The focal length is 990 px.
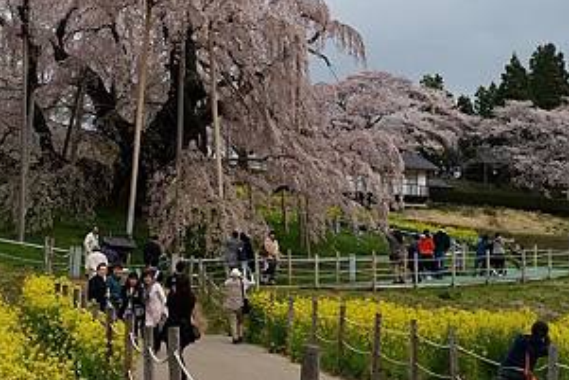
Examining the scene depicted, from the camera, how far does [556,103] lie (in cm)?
8110

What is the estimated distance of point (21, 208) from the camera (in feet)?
93.0

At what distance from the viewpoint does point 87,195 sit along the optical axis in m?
32.4

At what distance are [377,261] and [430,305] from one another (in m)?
3.12

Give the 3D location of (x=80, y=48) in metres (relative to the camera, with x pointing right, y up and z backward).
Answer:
(-6.79, 4.72, -32.25)

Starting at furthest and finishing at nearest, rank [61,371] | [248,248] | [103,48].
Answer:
[103,48]
[248,248]
[61,371]

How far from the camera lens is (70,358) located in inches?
463

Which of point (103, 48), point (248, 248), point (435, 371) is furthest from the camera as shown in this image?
point (103, 48)

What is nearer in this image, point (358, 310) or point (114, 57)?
point (358, 310)

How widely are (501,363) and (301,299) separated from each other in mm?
10627

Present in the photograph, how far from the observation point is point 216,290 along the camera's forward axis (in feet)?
77.2

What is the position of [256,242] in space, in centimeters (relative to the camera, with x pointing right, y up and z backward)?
(-86, -159, -2972)

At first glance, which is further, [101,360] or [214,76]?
[214,76]

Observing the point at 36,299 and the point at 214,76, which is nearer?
the point at 36,299

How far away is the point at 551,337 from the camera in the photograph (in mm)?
13668

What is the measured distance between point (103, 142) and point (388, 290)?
43.1ft

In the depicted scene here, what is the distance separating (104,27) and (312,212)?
8.97 metres

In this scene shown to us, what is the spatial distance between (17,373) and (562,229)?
2169 inches

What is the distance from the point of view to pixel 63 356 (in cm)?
1200

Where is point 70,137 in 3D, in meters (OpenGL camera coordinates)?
(-7.52, 1.86, -34.18)

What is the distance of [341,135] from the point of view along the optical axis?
3605cm

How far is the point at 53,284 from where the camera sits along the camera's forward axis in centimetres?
1987

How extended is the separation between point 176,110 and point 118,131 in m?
2.50
